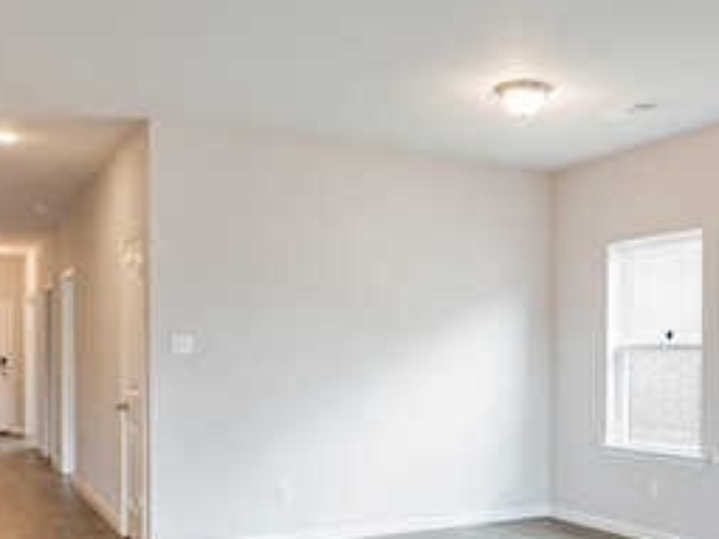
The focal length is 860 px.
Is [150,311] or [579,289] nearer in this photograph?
[150,311]

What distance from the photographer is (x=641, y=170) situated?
5.75 metres

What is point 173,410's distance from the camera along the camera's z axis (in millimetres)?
5204

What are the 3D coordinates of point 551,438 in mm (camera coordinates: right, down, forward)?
(1491, 1319, 6450)

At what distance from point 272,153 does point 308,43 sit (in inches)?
66.6

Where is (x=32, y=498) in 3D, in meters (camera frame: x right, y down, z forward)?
(-2.77, 1.98, 7.44)

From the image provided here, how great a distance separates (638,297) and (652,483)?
1300 mm

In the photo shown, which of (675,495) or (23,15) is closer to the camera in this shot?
(23,15)

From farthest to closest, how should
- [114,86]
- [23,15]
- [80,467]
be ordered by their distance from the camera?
[80,467] → [114,86] → [23,15]

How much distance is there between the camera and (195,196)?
17.7 ft

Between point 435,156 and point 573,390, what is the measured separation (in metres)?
1.99

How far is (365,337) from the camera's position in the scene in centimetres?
583

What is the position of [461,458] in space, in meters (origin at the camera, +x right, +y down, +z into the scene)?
(0.74, 1.38, 6.08)

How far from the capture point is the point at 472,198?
20.7 ft

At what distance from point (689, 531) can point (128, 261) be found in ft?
13.2

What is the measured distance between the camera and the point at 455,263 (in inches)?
244

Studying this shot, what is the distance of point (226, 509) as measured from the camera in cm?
530

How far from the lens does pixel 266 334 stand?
18.1 ft

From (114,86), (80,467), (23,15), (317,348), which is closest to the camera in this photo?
(23,15)

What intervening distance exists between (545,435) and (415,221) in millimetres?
1938

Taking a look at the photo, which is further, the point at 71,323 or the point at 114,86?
the point at 71,323

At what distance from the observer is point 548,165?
20.9 feet

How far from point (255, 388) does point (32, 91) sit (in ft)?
6.79
